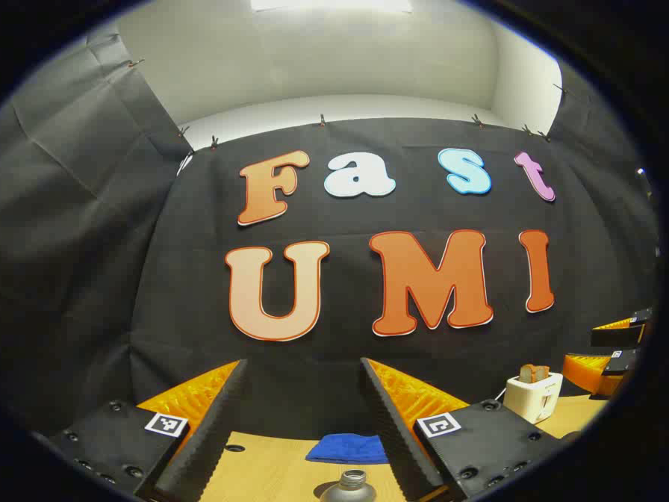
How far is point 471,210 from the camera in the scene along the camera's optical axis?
64.2cm

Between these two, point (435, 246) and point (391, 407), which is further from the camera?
point (435, 246)

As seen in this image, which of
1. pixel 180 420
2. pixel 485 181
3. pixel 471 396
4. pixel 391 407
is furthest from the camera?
pixel 485 181

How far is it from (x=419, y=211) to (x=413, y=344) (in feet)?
1.432

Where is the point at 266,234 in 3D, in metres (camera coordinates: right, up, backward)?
(-0.214, 0.062, -0.741)

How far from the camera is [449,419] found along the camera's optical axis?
6.7 centimetres

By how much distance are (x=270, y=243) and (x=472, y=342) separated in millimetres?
668

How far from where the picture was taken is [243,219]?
2.555ft

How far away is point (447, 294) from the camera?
1.891 ft

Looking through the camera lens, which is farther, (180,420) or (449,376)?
(449,376)

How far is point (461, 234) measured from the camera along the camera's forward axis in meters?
0.619

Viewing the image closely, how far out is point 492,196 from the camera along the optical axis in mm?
620

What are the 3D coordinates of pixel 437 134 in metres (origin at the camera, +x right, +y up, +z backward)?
(0.450, 0.546, -0.829)

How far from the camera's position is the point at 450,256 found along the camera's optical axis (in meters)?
0.612

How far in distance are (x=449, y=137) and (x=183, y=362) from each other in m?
1.338

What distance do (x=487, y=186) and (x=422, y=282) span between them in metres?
0.434

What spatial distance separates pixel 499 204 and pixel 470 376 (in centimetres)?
55.5

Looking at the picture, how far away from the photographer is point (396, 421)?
0.078 metres

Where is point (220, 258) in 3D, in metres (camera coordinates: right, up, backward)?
(-0.369, -0.027, -0.717)

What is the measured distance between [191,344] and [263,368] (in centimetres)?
24.5

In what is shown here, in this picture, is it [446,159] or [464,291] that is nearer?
[464,291]

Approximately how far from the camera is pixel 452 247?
24.38 inches

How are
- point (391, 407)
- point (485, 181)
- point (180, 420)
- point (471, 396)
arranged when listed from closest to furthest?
point (180, 420)
point (391, 407)
point (471, 396)
point (485, 181)
